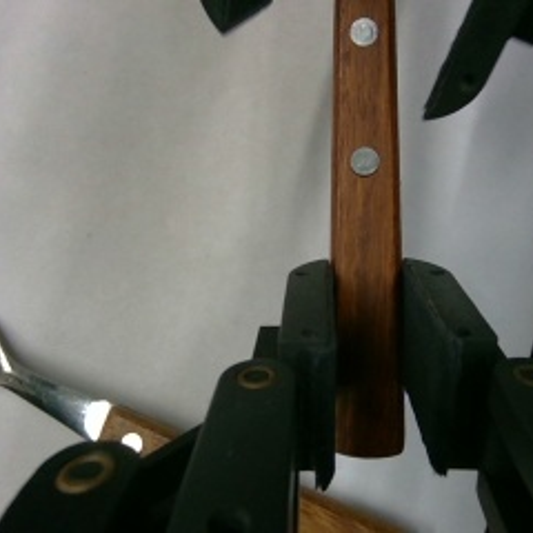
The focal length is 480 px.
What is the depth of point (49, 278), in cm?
15.5
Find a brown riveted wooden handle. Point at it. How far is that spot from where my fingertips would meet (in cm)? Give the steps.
Where the fingertips would meet: at (367, 299), depth ≈ 11.4 cm
Brown riveted wooden handle: at (367, 229), depth ≈ 8.6 cm
Ahead = object depth - fingertip depth = 8.6 - 11.4 = -2.8 cm
Right of the fingertips ≈ -0.2 cm
Down from the fingertips ≈ -1.4 cm
Distance = sqrt(ahead^2 + right^2 + down^2) = sqrt((-2.8)^2 + (-0.2)^2 + (-1.4)^2) = 3.1 cm
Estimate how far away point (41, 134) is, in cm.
16.1
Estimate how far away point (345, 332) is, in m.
0.086
